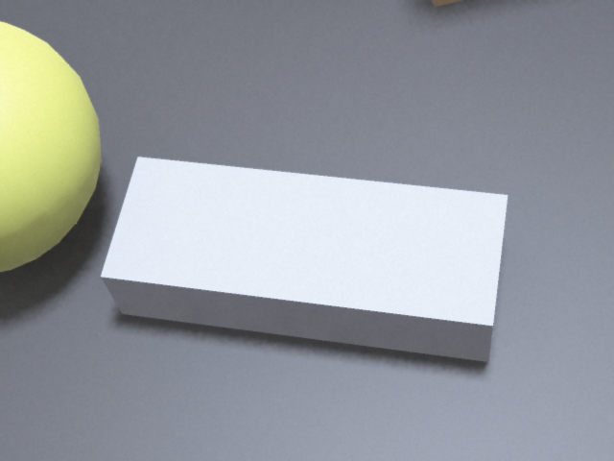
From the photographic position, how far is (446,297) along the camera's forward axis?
0.285 m

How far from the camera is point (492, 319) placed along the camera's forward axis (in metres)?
0.281

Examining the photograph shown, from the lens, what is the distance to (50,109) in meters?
0.291

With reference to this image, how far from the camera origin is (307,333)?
307 millimetres

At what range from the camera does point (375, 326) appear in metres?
0.294

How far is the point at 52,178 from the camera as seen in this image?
292 millimetres

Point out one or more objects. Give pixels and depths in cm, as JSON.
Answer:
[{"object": "block", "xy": [310, 256], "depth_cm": 29.6}]

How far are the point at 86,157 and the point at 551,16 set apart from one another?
162 millimetres

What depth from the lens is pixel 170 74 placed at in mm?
364

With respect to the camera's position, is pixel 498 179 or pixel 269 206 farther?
pixel 498 179

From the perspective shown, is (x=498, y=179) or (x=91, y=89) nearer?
(x=498, y=179)

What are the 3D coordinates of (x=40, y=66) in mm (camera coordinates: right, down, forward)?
(-73, -45, 295)

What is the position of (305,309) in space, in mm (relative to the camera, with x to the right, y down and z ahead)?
(0, 22, 293)

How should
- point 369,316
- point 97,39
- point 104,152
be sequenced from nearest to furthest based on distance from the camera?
1. point 369,316
2. point 104,152
3. point 97,39

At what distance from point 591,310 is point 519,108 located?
0.073m

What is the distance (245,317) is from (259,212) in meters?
0.030

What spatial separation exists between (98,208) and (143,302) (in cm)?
4.5

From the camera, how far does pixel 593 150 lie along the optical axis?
332 millimetres
